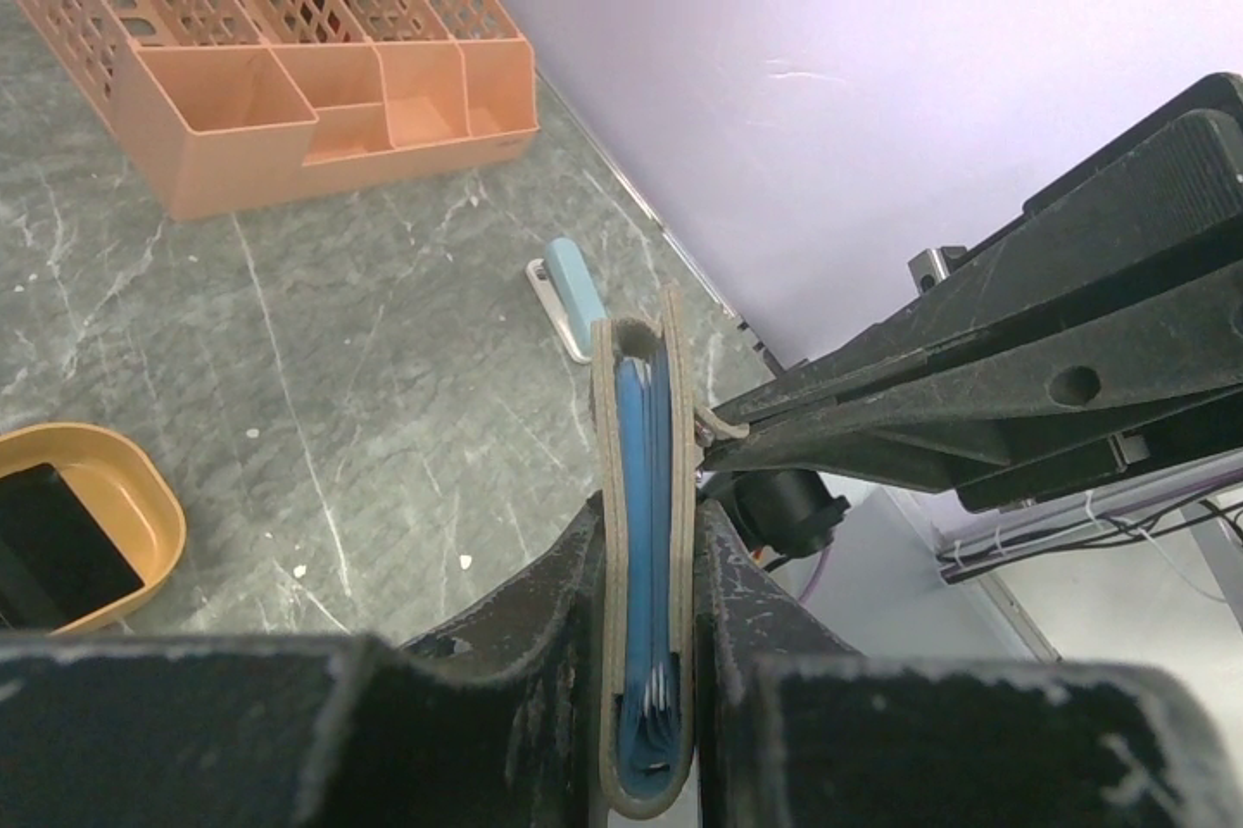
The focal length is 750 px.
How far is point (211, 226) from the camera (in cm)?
51.4
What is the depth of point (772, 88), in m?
0.754
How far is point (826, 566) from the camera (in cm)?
75.3
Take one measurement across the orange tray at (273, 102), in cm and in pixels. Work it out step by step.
Physical size ≈ 33.6 cm
Edge pixels: (95, 109), (536, 109)
Size in the image = 536 − 95 = 441 px
